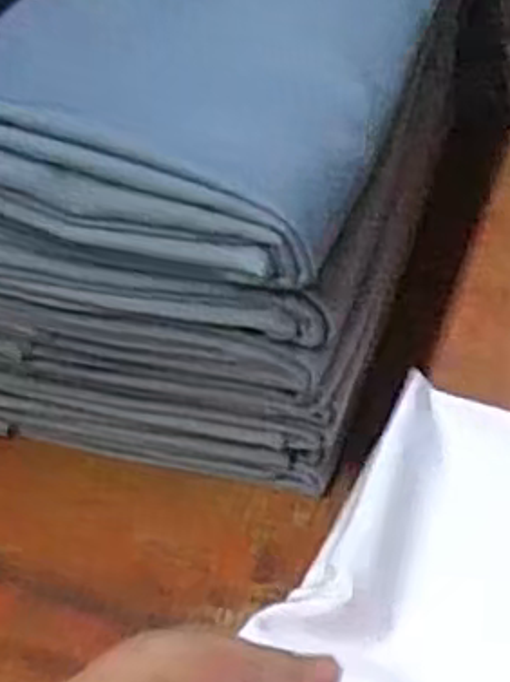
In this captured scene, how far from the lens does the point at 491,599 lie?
0.61 metres

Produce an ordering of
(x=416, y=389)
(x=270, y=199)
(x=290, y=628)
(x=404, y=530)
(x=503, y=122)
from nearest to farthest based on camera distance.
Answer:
1. (x=270, y=199)
2. (x=290, y=628)
3. (x=404, y=530)
4. (x=416, y=389)
5. (x=503, y=122)

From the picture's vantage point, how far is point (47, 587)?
2.247 ft

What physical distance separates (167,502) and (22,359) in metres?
0.14

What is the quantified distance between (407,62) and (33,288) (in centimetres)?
24.3

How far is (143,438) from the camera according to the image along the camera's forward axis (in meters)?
0.72

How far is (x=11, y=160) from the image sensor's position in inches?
22.32

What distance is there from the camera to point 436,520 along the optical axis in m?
0.65

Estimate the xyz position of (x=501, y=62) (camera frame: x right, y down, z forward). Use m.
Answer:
(0.195, -0.219, 0.880)

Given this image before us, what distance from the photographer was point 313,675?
55.8 cm

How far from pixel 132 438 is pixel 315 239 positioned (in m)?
0.24

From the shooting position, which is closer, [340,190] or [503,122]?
[340,190]

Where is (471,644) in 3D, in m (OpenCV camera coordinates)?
(0.116, 0.163, 0.590)

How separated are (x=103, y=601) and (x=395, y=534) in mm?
179

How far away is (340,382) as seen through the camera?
0.64 m

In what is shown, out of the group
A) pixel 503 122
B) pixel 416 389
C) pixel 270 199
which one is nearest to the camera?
pixel 270 199

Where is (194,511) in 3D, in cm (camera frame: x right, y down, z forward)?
(-3.9, 11.1, 73.1)

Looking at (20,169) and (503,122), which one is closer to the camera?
(20,169)

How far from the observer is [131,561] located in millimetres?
693

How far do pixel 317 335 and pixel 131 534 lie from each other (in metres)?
0.22

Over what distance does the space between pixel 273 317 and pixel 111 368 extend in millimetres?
136

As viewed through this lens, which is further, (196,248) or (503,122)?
(503,122)

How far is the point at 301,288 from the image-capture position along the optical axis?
1.789ft
